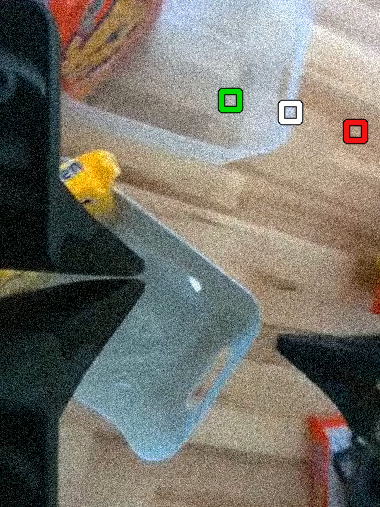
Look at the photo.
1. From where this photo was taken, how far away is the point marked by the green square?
0.330 m
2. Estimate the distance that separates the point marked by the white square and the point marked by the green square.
0.065 m
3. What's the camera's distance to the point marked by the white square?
0.346 m
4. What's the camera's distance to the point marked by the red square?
0.364 m
